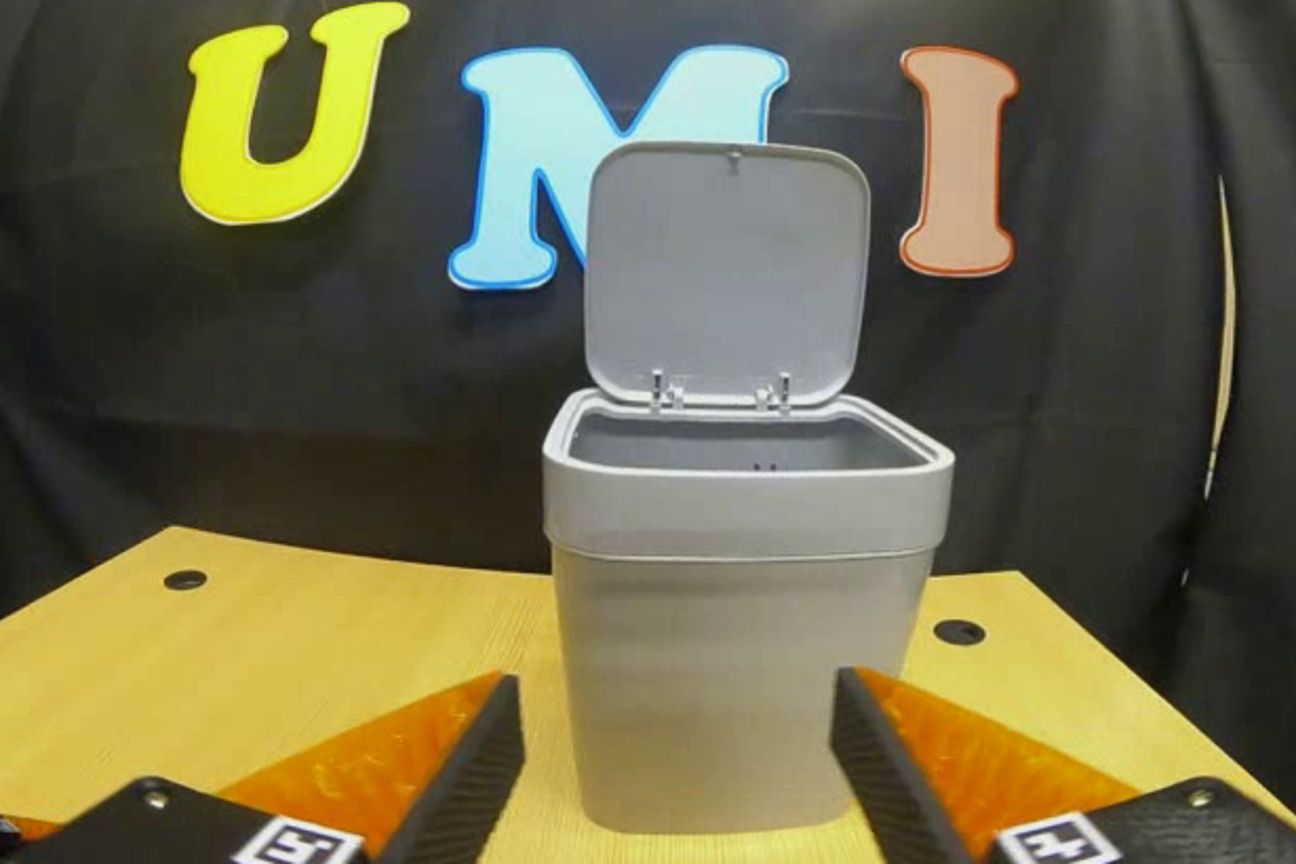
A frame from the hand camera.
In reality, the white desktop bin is 18.5 cm wide.
